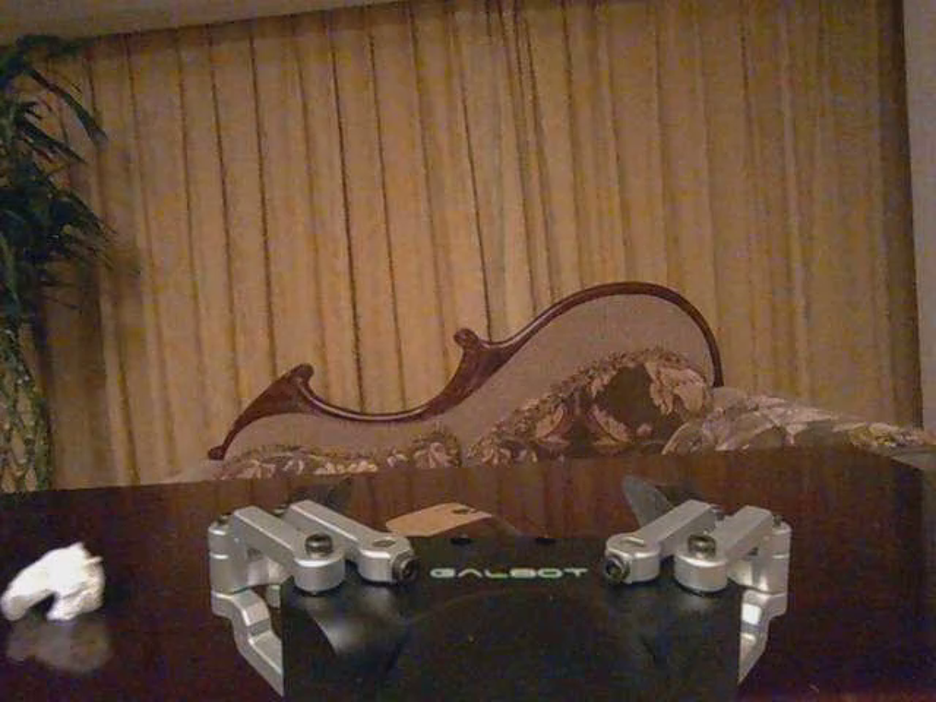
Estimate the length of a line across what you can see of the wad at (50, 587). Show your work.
Real size ≈ 4.7 cm
Endpoints: (40, 555), (62, 621)
Size in the image = √((62 - 40)² + (621 - 555)²) = 70 px
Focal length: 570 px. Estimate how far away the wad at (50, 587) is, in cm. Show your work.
Distance from the camera = focal length × real size / size in the image = 570 × 4.7 / 70 = 38.3 cm
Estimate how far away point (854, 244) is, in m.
2.29
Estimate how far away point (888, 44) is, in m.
2.24
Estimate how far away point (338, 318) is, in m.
2.42
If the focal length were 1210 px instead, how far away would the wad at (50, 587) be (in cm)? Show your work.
Distance from the camera = focal length × real size / size in the image = 1210 × 4.7 / 70 = 81.2 cm
